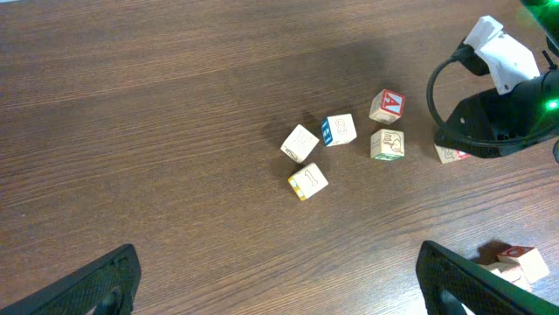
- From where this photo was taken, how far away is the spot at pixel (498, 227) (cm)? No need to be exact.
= 37
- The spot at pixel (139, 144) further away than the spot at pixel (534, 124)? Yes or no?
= Yes
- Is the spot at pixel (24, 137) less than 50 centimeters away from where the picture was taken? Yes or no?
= Yes
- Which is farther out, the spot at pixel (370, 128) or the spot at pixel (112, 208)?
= spot at pixel (370, 128)
